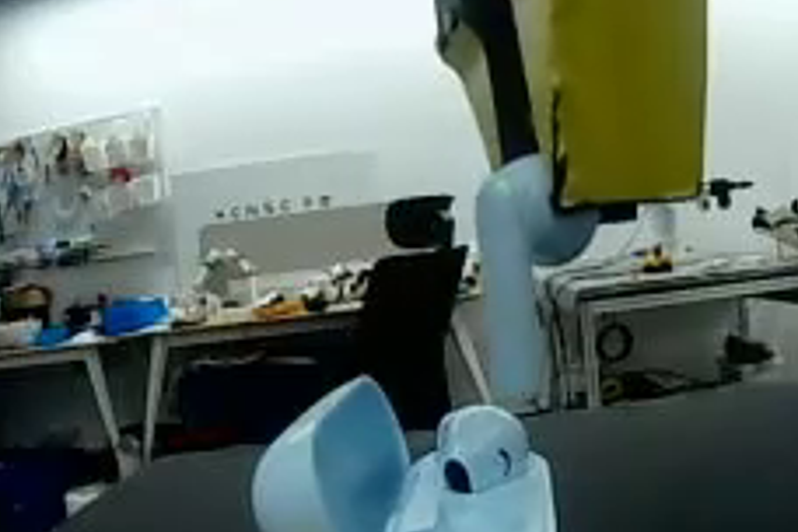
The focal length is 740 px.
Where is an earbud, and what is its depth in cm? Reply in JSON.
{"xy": [477, 442], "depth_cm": 11.3}
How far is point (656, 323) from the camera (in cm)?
305.5
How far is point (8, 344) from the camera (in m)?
2.63
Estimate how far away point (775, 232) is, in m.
2.42
